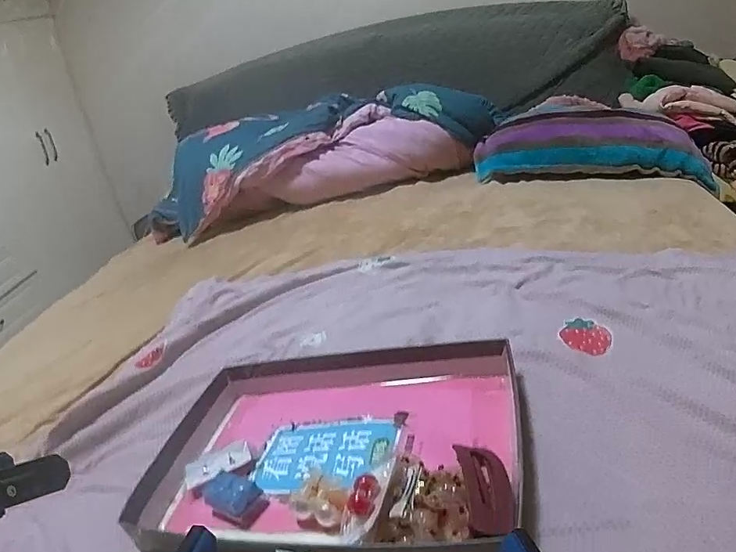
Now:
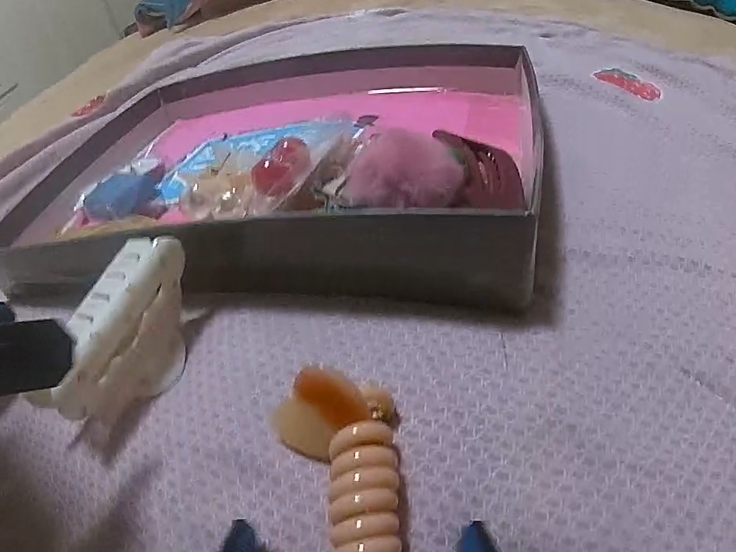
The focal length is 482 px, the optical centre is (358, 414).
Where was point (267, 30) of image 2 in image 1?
[292, 285]
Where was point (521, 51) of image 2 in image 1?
[505, 344]
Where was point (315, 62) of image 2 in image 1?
[353, 358]
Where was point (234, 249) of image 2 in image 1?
out of view
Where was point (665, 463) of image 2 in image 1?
out of view
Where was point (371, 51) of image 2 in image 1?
[395, 349]
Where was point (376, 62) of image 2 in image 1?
[400, 358]
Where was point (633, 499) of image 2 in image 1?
out of view
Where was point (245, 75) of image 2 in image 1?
[298, 365]
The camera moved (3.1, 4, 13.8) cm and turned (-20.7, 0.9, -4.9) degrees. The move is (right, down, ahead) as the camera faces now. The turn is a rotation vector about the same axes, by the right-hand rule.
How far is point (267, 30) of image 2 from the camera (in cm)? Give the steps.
Match in image 1: (292, 285)
Lens distortion: too large to triangulate
Depth ≈ 45.8 cm
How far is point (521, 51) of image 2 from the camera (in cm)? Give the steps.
Match in image 1: (505, 344)
Lens distortion: too large to triangulate
Depth ≈ 23.9 cm
